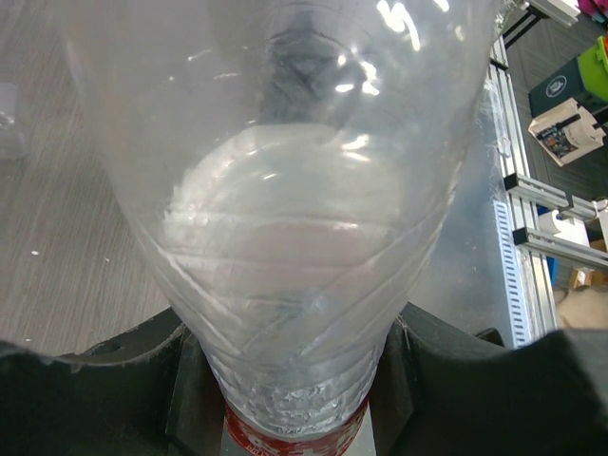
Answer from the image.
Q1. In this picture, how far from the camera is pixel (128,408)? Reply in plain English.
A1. 2.2 inches or so.

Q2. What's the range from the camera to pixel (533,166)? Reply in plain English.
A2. 93.5 inches, roughly.

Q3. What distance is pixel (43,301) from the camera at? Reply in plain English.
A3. Its depth is about 13.4 inches.

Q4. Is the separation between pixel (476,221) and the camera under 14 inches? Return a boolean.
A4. false

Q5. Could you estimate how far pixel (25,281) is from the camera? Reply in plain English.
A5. Depth: 13.4 inches.

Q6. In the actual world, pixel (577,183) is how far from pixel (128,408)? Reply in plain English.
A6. Looks like 124.7 inches.

